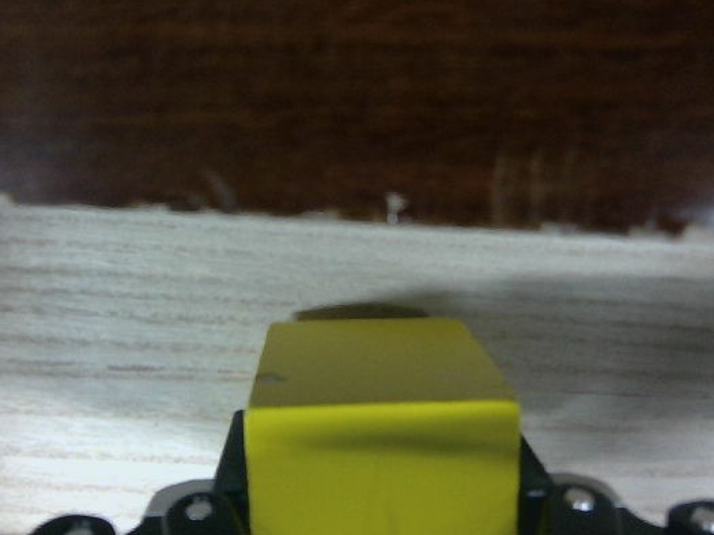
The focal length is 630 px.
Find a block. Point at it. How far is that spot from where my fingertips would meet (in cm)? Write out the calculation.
Where the fingertips would meet: at (367, 442), depth ≈ 16.0 cm
Block: at (384, 424), depth ≈ 11.3 cm
Ahead = object depth - fingertip depth = 11.3 - 16.0 = -4.7 cm
Right of the fingertips ≈ -0.1 cm
Down from the fingertips ≈ -2.0 cm
Distance = √(ahead² + right² + down²) = √((-4.7)² + (-0.1)² + (-2.0)²) = 5.1 cm
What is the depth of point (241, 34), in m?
0.077
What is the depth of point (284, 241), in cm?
16.5
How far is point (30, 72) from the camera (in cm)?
7.8
